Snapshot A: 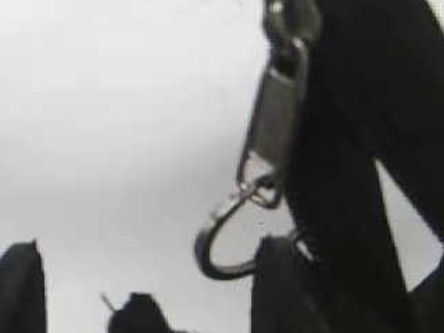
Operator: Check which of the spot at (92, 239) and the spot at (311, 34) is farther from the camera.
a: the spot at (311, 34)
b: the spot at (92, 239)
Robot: b
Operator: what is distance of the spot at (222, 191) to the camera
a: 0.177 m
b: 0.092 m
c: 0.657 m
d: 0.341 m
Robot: d
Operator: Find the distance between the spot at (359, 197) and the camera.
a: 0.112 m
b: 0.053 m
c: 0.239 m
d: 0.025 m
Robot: a
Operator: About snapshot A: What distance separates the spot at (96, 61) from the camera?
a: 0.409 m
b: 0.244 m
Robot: a
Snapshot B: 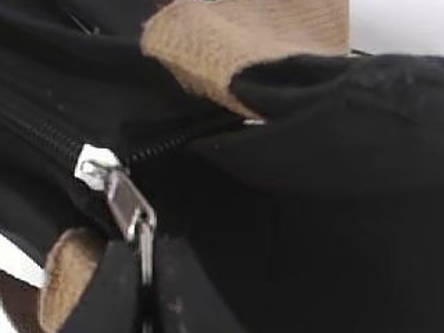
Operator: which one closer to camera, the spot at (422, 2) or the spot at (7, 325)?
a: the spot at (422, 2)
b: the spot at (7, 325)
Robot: a
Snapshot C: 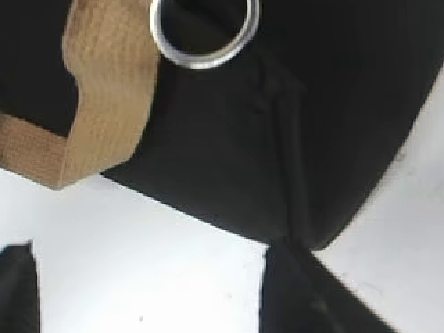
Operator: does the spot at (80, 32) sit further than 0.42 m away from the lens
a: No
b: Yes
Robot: a
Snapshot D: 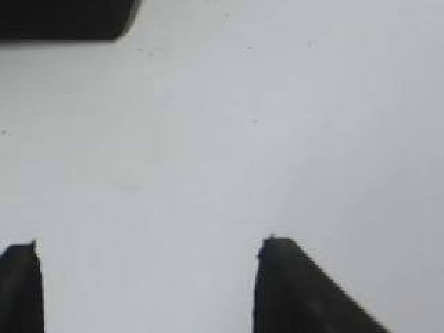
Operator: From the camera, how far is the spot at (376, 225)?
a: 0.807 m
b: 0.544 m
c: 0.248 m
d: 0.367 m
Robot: d
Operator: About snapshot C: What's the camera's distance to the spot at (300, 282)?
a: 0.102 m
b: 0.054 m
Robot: a
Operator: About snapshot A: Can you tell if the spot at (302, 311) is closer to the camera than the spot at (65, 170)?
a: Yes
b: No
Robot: a
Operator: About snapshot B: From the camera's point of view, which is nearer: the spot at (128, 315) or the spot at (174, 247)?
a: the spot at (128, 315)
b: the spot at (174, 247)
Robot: a
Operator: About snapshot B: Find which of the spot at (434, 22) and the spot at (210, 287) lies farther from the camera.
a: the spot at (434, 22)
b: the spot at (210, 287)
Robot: a
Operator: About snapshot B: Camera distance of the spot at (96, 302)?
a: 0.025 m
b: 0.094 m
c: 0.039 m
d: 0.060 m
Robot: b
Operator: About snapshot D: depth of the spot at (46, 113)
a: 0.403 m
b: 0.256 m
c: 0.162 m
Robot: a
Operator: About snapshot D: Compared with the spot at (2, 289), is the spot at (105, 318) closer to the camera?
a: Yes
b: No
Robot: b
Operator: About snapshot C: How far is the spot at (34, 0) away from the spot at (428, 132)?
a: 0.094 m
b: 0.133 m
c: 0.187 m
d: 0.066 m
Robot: c
